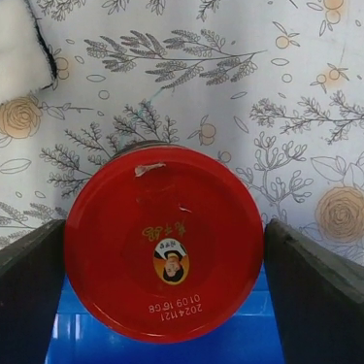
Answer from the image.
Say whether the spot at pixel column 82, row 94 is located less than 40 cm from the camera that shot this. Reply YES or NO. YES
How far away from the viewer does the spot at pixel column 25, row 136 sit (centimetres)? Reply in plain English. The camera is separated from the spot at pixel column 25, row 136 by 25.7 cm.
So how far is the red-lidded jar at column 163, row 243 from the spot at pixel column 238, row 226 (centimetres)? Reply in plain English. A straight line from the red-lidded jar at column 163, row 243 to the spot at pixel column 238, row 226 would be 2.5 cm long.
